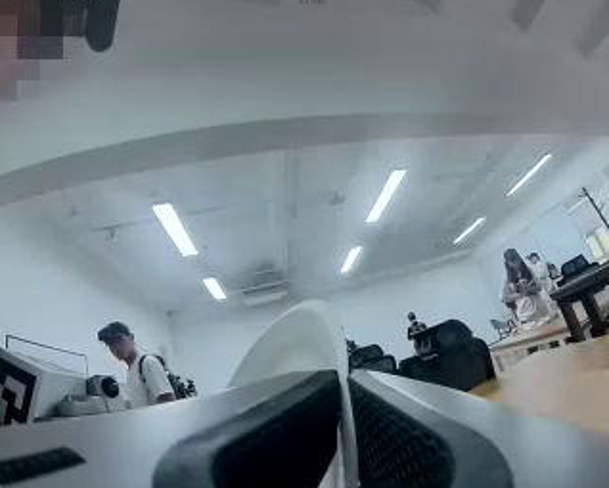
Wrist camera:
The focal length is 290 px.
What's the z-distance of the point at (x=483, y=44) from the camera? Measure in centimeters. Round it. ~211 cm
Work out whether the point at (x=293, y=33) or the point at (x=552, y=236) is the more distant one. the point at (x=552, y=236)
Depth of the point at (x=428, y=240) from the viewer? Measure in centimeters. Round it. ~660 cm
